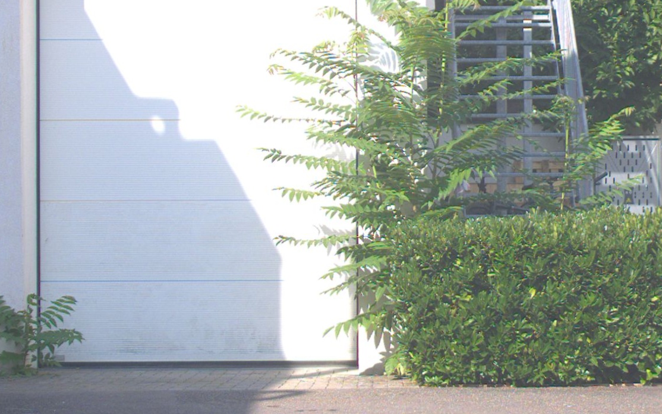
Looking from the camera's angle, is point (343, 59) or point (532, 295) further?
point (343, 59)

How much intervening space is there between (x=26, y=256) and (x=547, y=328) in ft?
13.7

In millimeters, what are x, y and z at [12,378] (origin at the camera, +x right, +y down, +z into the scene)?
(-2273, 1216, 14688)

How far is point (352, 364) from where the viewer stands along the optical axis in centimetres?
1563

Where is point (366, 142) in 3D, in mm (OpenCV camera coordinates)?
(254, -454, 14439)

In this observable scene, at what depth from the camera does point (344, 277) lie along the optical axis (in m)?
14.1

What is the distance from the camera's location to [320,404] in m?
12.2

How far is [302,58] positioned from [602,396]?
4.08m

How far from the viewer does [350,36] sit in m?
15.6

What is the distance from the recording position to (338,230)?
616 inches

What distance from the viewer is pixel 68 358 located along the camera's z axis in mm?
15442

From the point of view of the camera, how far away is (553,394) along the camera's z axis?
12.6m

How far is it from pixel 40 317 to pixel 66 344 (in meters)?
0.31

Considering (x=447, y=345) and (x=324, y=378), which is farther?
(x=324, y=378)

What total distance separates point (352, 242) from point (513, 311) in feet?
6.73

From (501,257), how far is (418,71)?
7.81ft

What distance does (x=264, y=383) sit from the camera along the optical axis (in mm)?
14111

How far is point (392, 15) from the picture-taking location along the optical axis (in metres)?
14.8

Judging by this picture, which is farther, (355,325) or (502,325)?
(355,325)

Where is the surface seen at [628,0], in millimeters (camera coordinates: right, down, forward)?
(3652, -2522, 24832)

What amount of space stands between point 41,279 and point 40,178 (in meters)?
0.73
